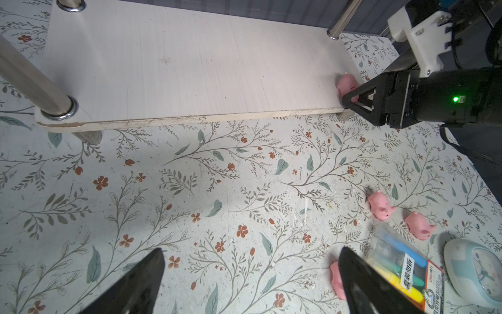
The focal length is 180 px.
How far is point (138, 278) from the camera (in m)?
0.074
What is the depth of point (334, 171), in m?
0.340
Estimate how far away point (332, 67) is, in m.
0.351
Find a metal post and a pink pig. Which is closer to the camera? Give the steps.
Metal post: at (347, 16), depth: about 35.4 cm
Pink pig: at (421, 229), depth: about 32.0 cm
Comparison: 32.0 < 35.4
Closer to the camera: pink pig
